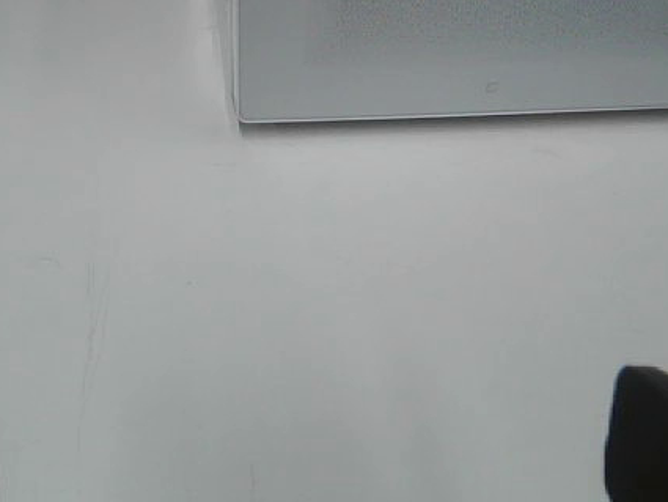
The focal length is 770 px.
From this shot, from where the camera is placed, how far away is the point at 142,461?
37.2 cm

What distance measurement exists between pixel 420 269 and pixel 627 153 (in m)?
0.19

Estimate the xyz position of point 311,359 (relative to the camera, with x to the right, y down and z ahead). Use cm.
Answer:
(-1.2, 5.8, 41.7)

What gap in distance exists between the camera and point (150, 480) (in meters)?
0.37

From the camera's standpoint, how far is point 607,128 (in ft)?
1.82

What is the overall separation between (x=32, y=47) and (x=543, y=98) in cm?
37.7

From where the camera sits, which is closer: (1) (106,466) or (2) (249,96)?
(1) (106,466)

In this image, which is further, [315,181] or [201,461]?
[315,181]

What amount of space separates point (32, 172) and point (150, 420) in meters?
0.20

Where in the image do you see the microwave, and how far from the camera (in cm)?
[500,8], 47.7 cm

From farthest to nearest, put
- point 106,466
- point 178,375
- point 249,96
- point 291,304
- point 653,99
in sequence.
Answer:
point 653,99 > point 249,96 > point 291,304 > point 178,375 > point 106,466

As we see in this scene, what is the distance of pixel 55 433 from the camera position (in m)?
0.38

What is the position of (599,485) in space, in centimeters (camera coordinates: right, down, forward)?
(12.8, 11.3, 38.2)

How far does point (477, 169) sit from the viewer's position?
0.52 m

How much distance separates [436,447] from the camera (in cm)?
38.8

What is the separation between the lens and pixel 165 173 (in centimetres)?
50.2

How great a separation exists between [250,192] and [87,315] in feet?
0.43

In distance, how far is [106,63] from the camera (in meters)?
0.57
